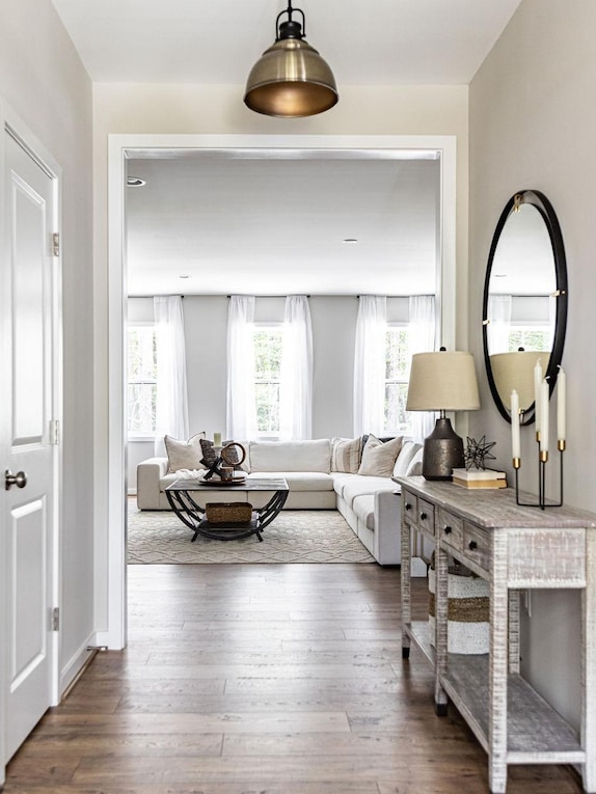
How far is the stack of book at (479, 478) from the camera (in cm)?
288.1
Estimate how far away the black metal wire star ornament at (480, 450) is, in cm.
331.2
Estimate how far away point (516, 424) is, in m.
2.375
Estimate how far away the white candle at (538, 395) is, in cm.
232.6
